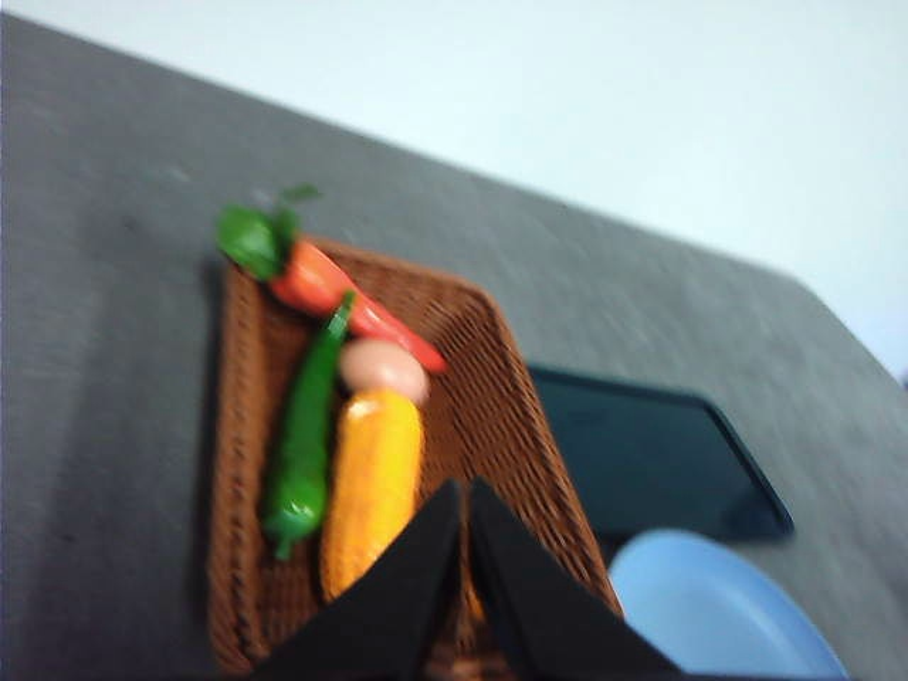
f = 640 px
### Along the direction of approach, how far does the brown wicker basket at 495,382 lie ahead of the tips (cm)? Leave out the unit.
30.8

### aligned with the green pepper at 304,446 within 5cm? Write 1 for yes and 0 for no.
0

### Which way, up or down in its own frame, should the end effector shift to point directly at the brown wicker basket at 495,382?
down

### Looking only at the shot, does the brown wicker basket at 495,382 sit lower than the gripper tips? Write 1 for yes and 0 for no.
0

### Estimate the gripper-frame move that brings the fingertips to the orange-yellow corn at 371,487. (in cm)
4.8 left, then 11.2 down, then 17.4 forward

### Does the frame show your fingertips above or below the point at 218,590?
above

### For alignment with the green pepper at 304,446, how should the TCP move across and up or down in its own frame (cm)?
8.6 left, then 10.0 down

